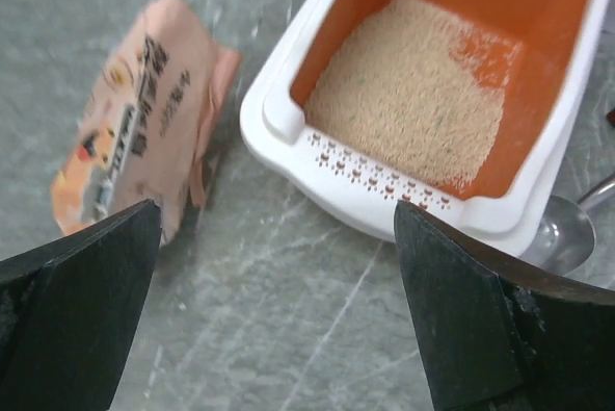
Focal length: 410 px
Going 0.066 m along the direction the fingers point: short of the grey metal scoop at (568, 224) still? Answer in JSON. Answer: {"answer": true}
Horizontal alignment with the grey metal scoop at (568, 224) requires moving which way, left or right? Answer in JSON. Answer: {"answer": "right"}
